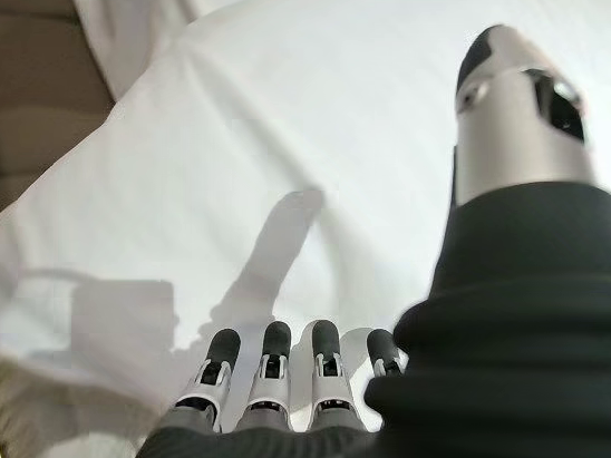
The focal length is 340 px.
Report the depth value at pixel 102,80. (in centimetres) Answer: 38.6 centimetres.
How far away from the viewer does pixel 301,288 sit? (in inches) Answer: 6.4 inches.
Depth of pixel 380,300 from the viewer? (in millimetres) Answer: 159 millimetres.
